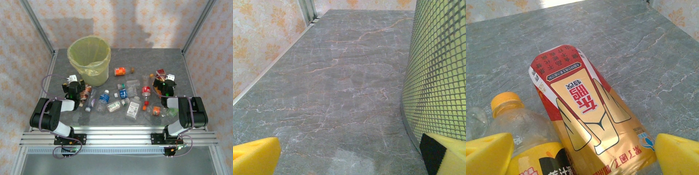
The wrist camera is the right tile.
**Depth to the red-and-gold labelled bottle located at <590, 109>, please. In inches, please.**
4.2 in or so.

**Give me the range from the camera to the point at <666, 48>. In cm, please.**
Close to 23.9 cm.

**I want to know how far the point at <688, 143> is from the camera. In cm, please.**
Close to 7.5 cm.

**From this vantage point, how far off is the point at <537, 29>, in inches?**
12.4 in from the camera.

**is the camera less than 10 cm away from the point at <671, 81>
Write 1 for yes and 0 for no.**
0

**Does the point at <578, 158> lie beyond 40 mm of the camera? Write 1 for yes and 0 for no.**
1

